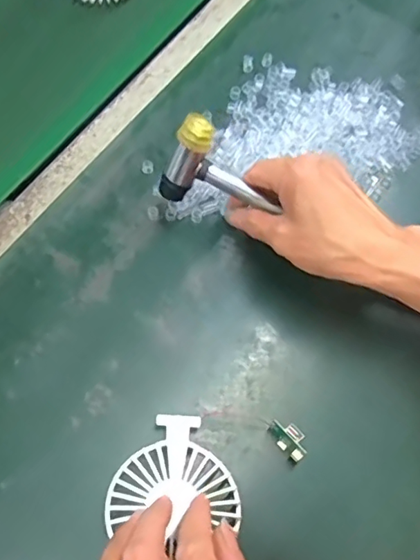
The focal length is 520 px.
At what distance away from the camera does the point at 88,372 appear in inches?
14.32

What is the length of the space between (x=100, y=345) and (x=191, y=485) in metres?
0.13

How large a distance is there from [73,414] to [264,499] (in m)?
0.14

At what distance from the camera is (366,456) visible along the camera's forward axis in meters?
0.36

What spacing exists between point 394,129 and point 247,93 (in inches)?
5.11

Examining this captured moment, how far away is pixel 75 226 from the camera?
0.41 metres

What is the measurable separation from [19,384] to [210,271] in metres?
0.17

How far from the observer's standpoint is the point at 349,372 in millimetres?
380

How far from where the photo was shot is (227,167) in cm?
44.1

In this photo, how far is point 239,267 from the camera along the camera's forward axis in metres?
0.41

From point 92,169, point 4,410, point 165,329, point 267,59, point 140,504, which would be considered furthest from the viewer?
point 267,59

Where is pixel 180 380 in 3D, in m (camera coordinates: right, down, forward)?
(-0.021, 0.074, 0.369)

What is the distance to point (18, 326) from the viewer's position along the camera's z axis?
1.218 ft

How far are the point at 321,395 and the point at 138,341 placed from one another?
0.14 metres

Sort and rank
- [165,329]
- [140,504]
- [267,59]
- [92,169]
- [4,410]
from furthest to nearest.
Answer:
[267,59] → [92,169] → [165,329] → [4,410] → [140,504]

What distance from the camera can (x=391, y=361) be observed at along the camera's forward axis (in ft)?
1.26

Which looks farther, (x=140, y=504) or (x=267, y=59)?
(x=267, y=59)

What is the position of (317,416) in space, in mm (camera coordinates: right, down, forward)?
(78, 99, 366)

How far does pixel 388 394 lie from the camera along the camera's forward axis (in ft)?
1.23

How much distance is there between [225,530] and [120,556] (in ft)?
0.20

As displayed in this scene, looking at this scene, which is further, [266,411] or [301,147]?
[301,147]

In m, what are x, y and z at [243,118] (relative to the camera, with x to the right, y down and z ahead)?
(0.027, -0.135, 0.473)

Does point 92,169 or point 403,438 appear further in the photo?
point 92,169
